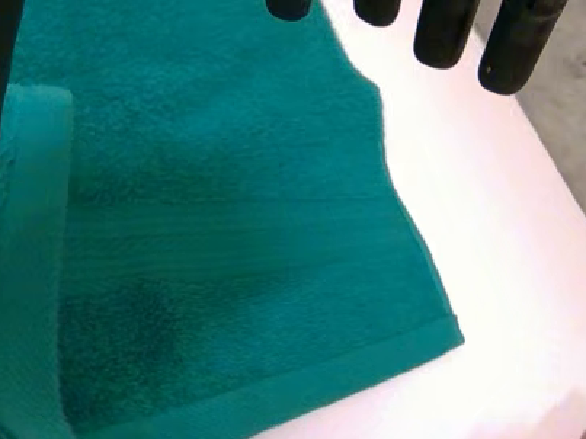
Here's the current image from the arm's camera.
If you measured from the camera, would the surface at (464, 272) or the surface at (468, 169) be closer? Reply in plain English.
Of the surface at (464, 272) and the surface at (468, 169), the camera is closer to the surface at (464, 272).
If you measured from the camera, would the surface at (367, 175) or the surface at (572, 178) be closer? Reply in plain English.
Of the surface at (367, 175) and the surface at (572, 178), the camera is closer to the surface at (367, 175).
If you measured from the camera, would the surface at (246, 101) or the surface at (567, 224) be closer? Reply in plain English.
Of the surface at (246, 101) and the surface at (567, 224), the camera is closer to the surface at (246, 101).
